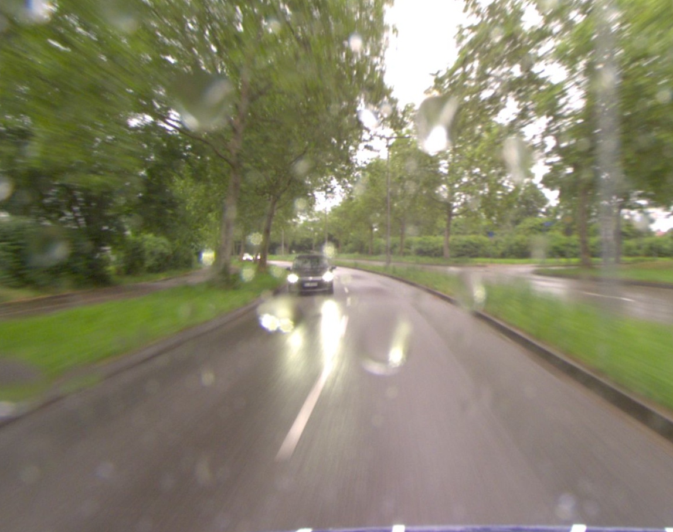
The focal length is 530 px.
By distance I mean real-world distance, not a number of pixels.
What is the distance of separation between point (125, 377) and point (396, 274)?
24150 mm

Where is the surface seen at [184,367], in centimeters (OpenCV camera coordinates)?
(-231, 160, 879)

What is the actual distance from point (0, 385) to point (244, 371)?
9.74 ft

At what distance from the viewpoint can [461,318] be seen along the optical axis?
13.3m

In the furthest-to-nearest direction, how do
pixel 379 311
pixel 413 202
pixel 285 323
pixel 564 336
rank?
pixel 413 202, pixel 379 311, pixel 285 323, pixel 564 336

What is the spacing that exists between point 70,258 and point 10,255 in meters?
3.03

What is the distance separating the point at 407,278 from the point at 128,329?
59.3 feet

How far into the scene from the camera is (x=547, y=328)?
8198 millimetres

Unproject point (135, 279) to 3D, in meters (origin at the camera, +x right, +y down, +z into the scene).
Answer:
(-10.87, 0.73, 31.38)

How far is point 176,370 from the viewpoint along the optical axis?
342 inches

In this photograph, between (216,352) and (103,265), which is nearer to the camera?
(216,352)

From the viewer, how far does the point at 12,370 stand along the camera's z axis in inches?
339

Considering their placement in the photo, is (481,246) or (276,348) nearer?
(276,348)

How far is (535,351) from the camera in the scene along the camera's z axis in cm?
783

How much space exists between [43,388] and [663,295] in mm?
17794

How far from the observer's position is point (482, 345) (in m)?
9.55

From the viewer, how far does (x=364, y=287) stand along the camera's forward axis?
2524 cm

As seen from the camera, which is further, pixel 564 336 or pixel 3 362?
pixel 3 362

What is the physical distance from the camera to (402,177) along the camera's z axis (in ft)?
164

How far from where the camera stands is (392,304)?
16.5m

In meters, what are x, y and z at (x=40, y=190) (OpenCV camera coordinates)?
(-11.63, -3.02, 23.11)

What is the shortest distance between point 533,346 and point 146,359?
20.5 ft

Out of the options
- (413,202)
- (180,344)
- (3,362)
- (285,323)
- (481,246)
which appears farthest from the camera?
(481,246)
